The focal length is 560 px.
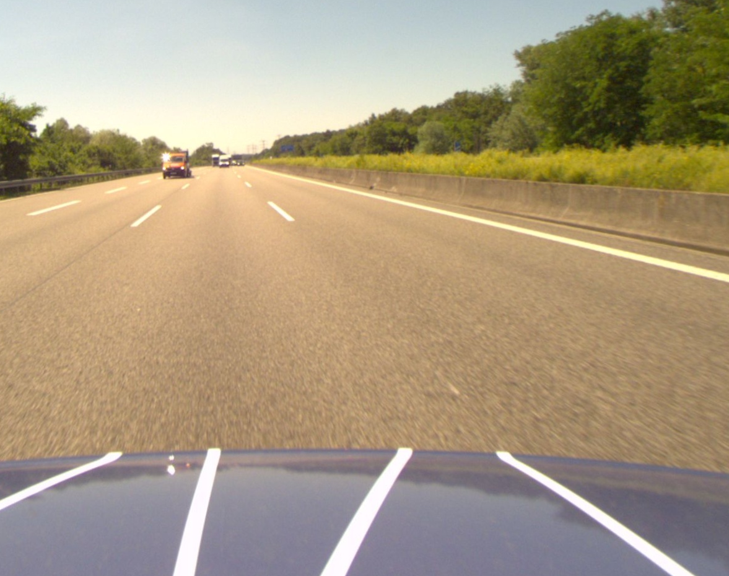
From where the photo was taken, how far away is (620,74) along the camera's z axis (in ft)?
161

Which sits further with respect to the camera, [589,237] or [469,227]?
[469,227]

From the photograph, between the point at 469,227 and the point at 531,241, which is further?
the point at 469,227

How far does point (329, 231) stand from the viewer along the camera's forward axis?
12.3 meters

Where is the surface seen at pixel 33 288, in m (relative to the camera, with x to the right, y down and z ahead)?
(-4.36, 0.10, 6.81)

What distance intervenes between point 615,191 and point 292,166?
46180 millimetres

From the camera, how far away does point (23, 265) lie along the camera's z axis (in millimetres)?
8321

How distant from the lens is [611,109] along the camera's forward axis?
4952 cm

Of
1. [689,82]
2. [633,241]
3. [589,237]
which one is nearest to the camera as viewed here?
[633,241]

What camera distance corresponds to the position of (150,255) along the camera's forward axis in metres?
9.30

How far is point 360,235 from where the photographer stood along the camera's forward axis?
1183 cm

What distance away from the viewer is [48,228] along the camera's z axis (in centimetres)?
1267

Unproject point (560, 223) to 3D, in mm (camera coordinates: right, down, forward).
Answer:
(3724, -1425, 12794)

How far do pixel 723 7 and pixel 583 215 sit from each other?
34417mm

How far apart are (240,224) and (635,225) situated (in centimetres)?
777

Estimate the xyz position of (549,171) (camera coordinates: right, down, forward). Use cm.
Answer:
(397, -274, 1405)

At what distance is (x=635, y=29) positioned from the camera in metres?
46.9

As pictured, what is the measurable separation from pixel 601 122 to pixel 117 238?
48005 mm

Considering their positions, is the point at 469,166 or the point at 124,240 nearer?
the point at 124,240

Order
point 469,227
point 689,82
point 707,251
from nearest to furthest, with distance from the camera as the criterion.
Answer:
1. point 707,251
2. point 469,227
3. point 689,82

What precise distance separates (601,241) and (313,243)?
504 cm

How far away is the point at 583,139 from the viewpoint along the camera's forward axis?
56.8 metres

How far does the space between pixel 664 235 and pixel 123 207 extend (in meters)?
15.1
